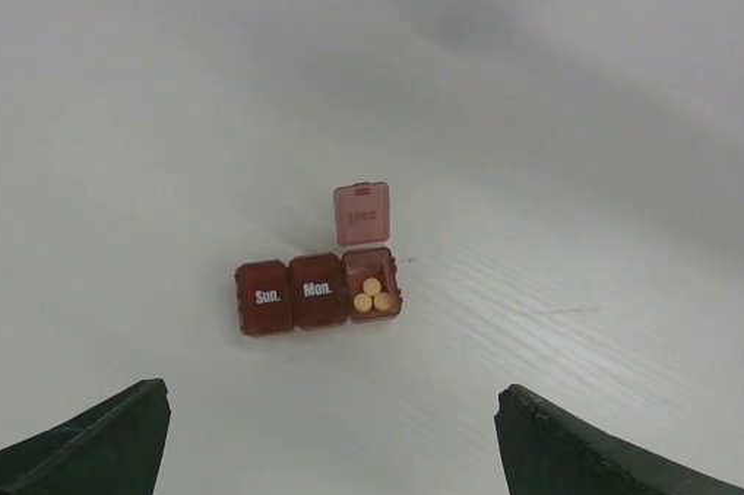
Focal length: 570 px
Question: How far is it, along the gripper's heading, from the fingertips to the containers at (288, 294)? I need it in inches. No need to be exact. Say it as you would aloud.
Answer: Five inches.

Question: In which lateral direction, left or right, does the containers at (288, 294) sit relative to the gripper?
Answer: Left.

